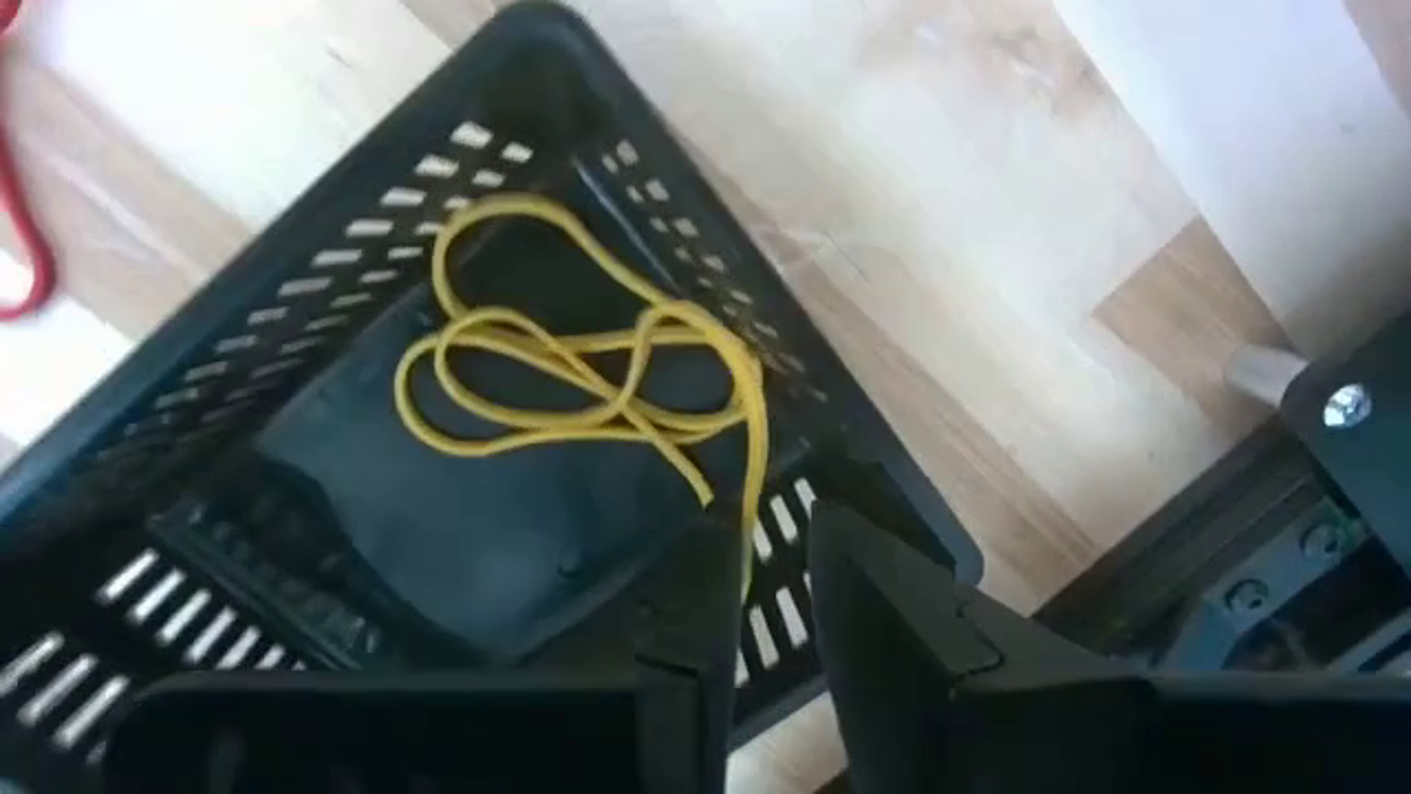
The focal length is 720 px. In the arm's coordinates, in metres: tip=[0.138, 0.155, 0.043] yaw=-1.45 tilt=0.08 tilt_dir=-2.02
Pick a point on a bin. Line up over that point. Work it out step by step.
Bin: at (289, 287)
Spot straight below the gripper: (746, 409)
Gap right in the image ≈ -0.071 m
Gap up in the image ≈ 0.034 m
Image right, in the arm's axes = (cos(yaw), sin(yaw)) = (cos(-1.45), sin(-1.45)) = (0.121, -0.993)
Image up, in the arm's axes = (-sin(yaw), cos(yaw)) = (0.993, 0.121)
Move = gap right × image right + gap up × image up = -0.071 × (0.121, -0.993) + 0.034 × (0.993, 0.121) = (0.025, 0.075) m
New position = tip + move = (0.138, 0.155) + (0.025, 0.075) = (0.163, 0.230) m
Distance to move = √(0.025² + 0.075²) = 0.079 m
Lined up already (within 0.02 m)? 0.079 ≥ 0.02, so no
